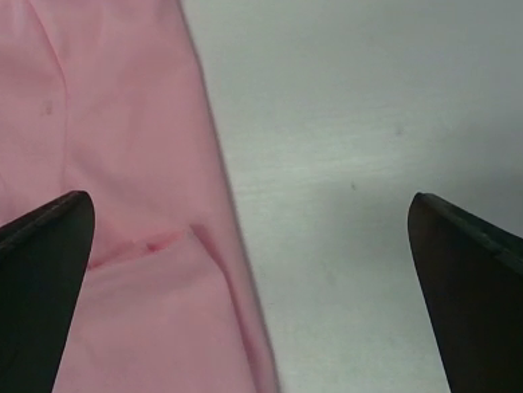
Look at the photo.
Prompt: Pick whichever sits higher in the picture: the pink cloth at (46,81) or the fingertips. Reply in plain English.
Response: In the picture, the pink cloth at (46,81) appears higher than the fingertips.

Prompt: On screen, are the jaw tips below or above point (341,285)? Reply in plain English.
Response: The jaw tips appear above point (341,285) in the 2D image.

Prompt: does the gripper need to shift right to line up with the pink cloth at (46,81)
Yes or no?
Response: no

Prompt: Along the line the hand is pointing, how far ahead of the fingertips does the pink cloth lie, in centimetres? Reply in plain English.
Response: The along-axis distance from the fingertips to the pink cloth works out to 17.6 centimeters.

